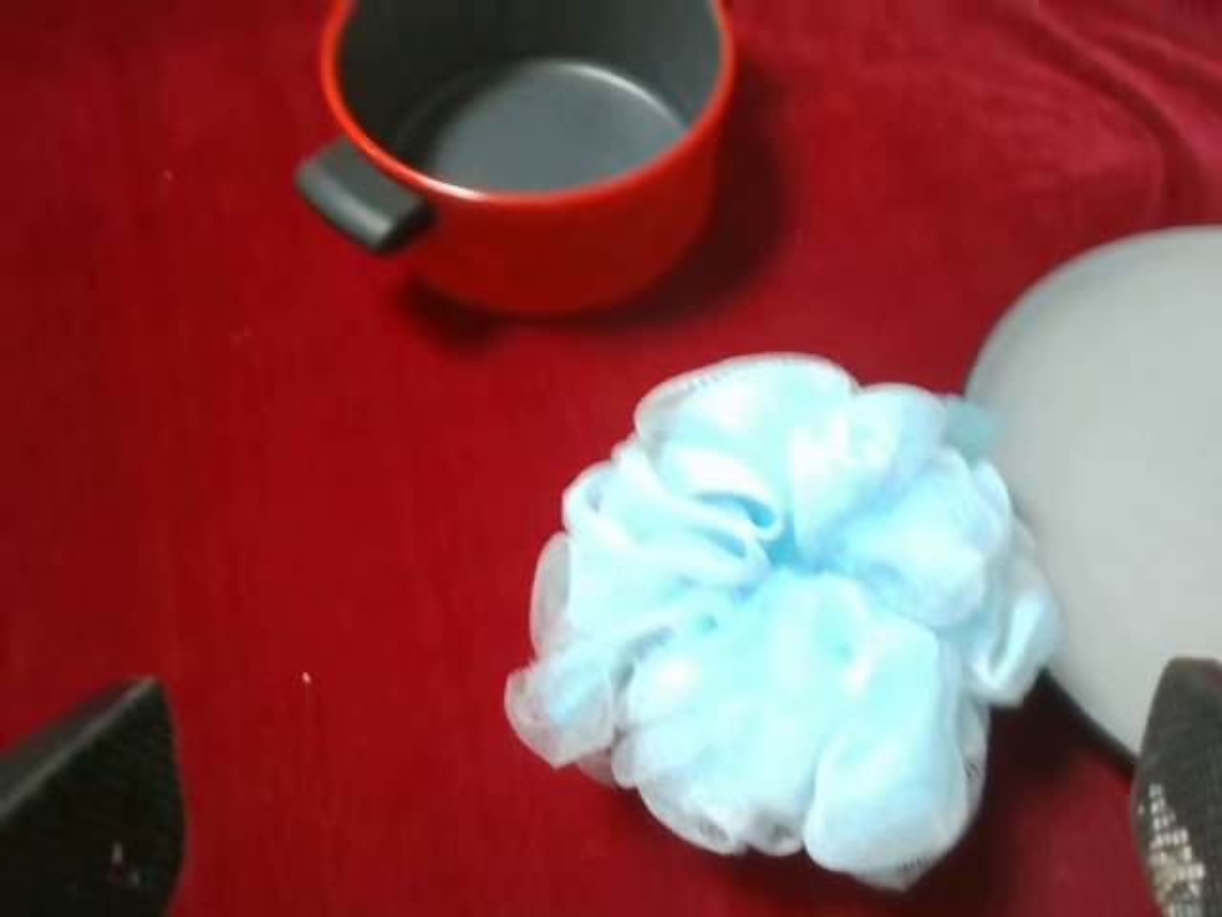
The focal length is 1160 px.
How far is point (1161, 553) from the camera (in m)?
0.391
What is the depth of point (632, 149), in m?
0.483
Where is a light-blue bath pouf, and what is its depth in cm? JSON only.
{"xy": [783, 612], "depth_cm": 28.8}
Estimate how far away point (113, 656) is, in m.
0.380
